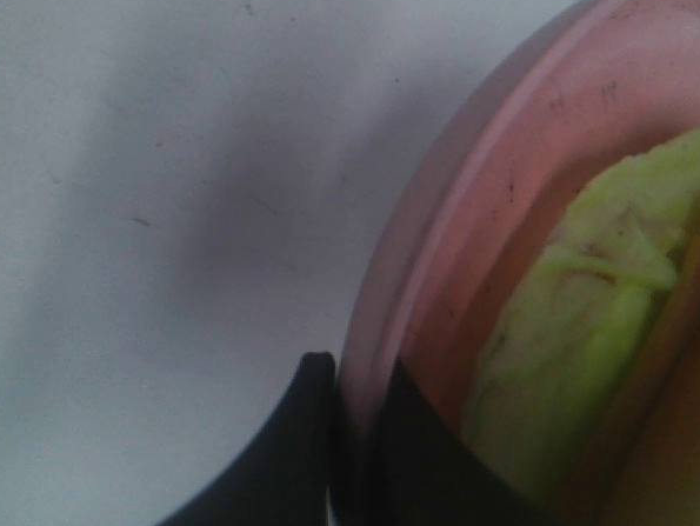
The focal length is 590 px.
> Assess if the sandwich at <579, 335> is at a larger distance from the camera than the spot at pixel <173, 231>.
nope
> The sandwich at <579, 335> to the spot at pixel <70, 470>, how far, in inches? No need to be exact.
around 6 in
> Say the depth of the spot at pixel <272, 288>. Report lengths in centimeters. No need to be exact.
around 22 cm
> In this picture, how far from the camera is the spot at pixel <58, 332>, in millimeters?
around 186 mm
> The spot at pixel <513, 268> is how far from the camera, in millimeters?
around 128 mm
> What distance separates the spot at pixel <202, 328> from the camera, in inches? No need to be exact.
around 8 in
